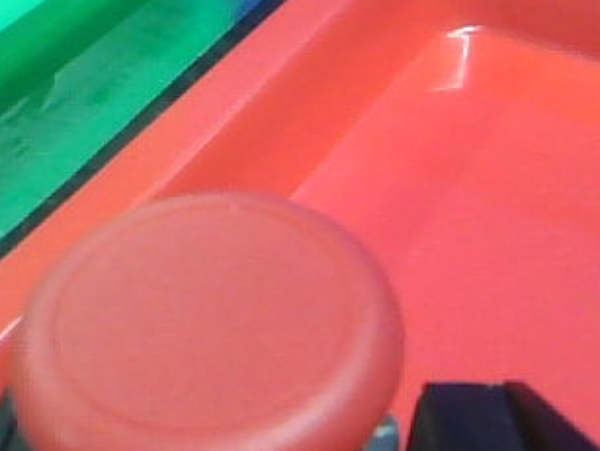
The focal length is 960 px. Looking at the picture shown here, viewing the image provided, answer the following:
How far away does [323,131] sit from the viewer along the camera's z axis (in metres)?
0.236

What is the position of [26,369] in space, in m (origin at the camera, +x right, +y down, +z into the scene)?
(-0.024, 0.013, 0.084)

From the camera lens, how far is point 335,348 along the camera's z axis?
8.4 cm

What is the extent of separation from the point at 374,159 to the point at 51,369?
0.539 feet

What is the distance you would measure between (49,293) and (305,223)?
2.6 cm

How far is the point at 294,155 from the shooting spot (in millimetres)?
227

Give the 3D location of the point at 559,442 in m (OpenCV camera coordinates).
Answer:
(0.026, 0.022, 0.098)

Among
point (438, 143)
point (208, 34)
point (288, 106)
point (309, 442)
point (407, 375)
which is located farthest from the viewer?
point (208, 34)

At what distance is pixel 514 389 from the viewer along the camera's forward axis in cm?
10.9

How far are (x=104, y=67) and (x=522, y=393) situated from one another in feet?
0.620

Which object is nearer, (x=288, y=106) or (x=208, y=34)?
(x=288, y=106)

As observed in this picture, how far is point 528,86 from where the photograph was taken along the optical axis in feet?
0.856

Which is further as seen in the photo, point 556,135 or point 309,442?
point 556,135

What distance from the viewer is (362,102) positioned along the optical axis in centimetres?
24.8

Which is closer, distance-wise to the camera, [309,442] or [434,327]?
[309,442]

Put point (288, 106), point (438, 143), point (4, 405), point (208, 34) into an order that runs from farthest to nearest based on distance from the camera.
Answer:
point (208, 34) > point (438, 143) > point (288, 106) > point (4, 405)

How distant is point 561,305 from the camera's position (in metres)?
0.209

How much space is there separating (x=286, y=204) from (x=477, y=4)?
189 millimetres

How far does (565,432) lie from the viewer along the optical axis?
0.327ft

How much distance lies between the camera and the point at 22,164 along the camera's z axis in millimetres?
240

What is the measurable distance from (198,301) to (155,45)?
0.199 meters

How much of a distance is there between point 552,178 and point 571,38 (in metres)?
0.051

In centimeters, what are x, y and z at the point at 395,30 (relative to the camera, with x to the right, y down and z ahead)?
(2.5, -5.2, 25.5)
